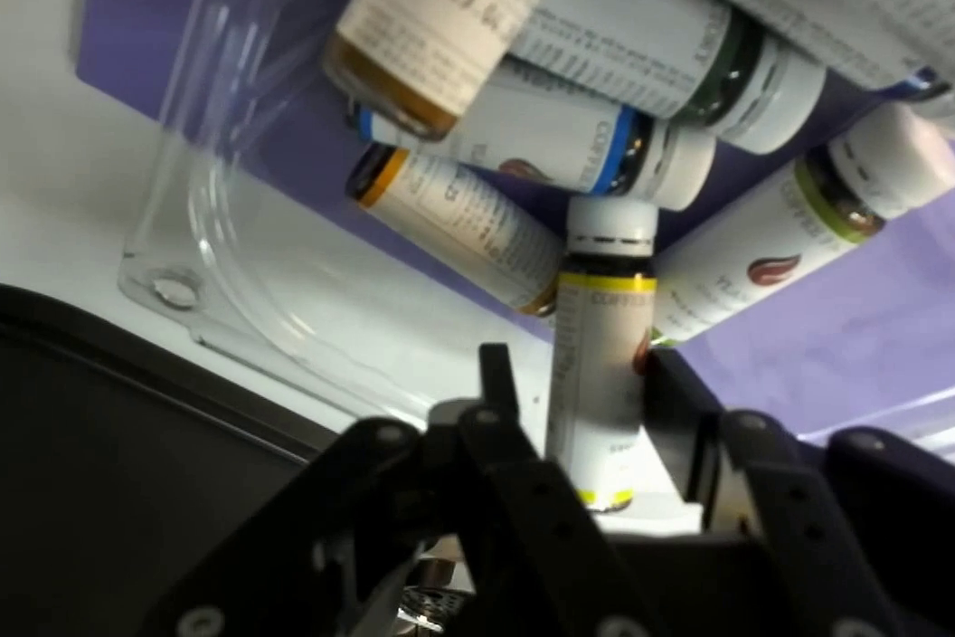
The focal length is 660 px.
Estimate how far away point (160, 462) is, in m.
0.292
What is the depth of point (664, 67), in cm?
12.1
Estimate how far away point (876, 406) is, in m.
0.226
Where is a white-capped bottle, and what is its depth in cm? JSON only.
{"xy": [884, 167], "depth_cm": 13.4}
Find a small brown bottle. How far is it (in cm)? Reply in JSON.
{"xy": [418, 42], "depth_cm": 9.6}
